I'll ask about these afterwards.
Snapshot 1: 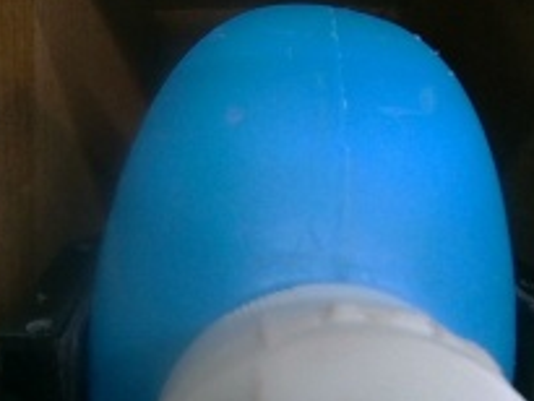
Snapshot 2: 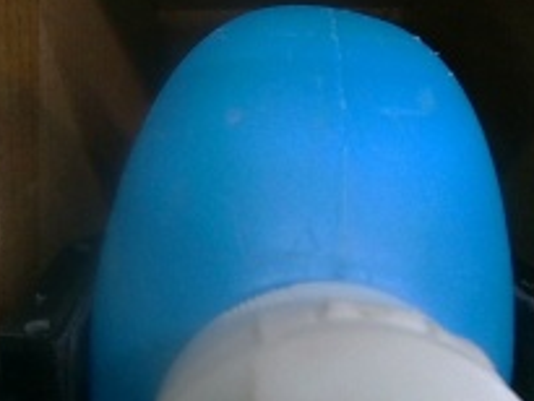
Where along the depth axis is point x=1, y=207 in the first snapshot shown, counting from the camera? I'd estimate 2.8 inches.
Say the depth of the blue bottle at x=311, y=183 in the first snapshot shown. 2.8 inches or so.
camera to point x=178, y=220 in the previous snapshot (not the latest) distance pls About 2.9 inches.
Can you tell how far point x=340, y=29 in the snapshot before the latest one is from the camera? 3.3 inches.
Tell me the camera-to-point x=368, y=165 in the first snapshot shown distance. Somewhere near 2.9 inches.
